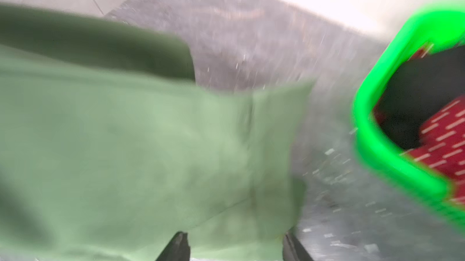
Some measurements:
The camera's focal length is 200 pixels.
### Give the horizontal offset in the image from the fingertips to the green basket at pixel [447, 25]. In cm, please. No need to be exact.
29 centimeters to the right

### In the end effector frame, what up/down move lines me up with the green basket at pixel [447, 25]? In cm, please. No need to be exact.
9 centimeters up

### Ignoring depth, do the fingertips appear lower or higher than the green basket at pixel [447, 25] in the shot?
lower

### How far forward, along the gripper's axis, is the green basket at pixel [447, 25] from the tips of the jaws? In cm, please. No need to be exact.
25 centimeters

